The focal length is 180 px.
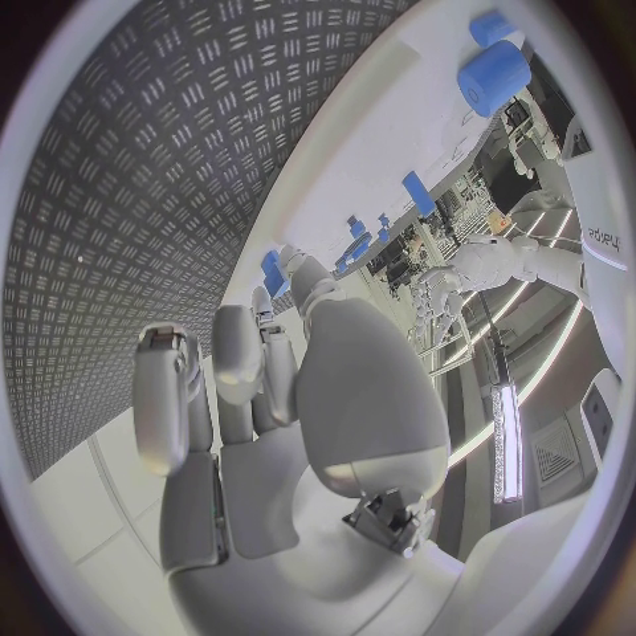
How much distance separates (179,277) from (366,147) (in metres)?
0.121

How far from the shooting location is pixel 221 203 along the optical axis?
75 millimetres

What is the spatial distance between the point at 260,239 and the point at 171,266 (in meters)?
0.058

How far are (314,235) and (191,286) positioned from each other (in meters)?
0.093

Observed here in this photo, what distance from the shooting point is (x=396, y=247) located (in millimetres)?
1880

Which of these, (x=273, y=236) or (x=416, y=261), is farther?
(x=416, y=261)

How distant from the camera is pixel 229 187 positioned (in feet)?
0.231

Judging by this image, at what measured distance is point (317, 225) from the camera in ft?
0.378

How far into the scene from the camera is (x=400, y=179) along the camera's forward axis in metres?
0.135

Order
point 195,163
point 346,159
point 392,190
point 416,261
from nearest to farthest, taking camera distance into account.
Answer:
point 195,163 → point 346,159 → point 392,190 → point 416,261

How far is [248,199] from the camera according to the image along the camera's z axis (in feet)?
0.278

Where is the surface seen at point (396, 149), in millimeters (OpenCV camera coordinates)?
(53, -86, 87)

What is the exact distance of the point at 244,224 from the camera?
0.099m

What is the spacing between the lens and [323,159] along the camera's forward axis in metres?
0.070

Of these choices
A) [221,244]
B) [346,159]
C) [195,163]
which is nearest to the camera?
[195,163]

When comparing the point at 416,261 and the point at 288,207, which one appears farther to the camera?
the point at 416,261

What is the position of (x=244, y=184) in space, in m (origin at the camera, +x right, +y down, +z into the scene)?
(-0.033, -0.052, 0.075)

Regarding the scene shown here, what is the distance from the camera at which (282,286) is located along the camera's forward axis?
0.429ft

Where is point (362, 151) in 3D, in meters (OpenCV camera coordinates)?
(0.025, -0.068, 0.074)

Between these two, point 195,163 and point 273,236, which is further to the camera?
point 273,236

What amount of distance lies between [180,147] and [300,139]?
5.5 cm

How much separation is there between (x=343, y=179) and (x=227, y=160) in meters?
0.060
